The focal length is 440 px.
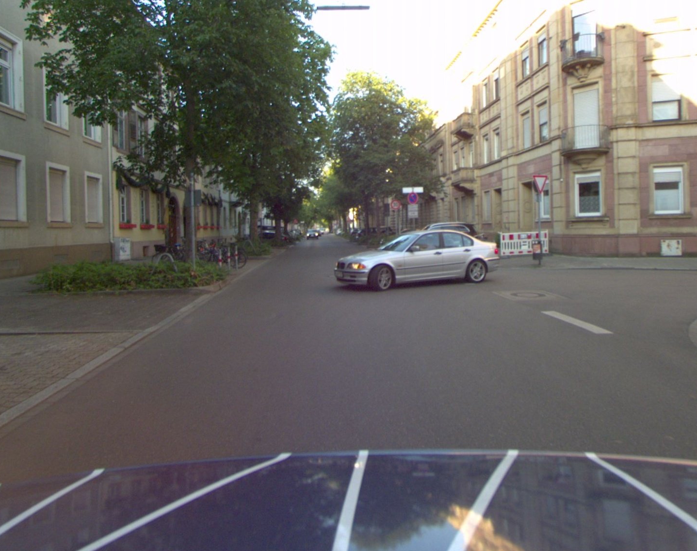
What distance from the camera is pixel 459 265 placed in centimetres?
1096

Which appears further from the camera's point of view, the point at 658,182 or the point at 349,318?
the point at 658,182

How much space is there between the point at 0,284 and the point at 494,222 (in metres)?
23.1

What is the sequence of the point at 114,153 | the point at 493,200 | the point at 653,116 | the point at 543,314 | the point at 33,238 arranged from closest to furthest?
the point at 543,314
the point at 33,238
the point at 653,116
the point at 114,153
the point at 493,200

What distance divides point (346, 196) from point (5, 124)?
39707 millimetres

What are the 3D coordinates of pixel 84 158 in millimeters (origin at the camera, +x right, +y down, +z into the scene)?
(-10486, -4711, 17642)

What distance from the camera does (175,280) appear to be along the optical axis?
35.8 ft

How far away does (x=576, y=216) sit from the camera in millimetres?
17859

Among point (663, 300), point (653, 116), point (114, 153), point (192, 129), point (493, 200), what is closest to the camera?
point (663, 300)

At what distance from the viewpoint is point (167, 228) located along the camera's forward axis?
26.8 metres

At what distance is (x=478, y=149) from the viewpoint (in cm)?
2772

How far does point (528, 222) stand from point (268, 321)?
60.2 ft

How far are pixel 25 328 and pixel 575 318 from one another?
9521 mm

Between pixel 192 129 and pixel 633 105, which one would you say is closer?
pixel 192 129

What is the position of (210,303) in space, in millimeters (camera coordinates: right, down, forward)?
(-3143, 614, 10460)

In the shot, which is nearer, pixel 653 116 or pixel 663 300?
pixel 663 300

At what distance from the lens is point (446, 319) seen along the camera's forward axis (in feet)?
25.0

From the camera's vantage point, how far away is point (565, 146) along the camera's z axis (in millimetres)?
17782

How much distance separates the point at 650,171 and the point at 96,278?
19.1 metres

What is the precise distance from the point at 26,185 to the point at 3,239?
2034 millimetres

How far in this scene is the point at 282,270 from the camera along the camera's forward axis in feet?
58.9

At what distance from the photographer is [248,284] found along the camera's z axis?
13.7 meters

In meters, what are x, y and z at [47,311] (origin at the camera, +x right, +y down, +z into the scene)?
(-6.24, 0.70, 9.57)
